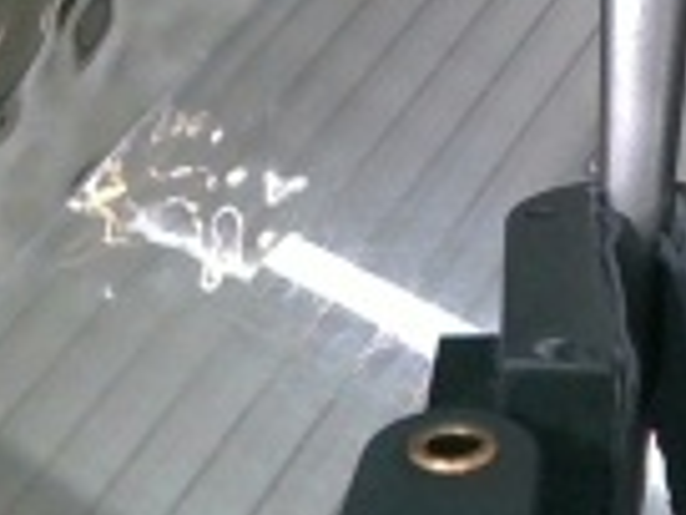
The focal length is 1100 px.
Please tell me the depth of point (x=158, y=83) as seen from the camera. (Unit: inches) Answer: 7.8
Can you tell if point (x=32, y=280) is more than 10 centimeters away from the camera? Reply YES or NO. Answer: YES
